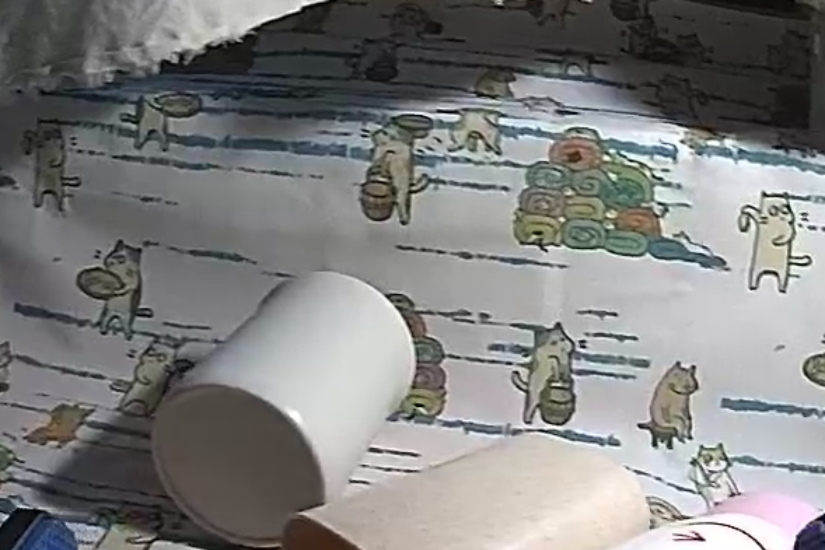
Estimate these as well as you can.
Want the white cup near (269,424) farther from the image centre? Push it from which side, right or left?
right

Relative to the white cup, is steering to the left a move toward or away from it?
toward

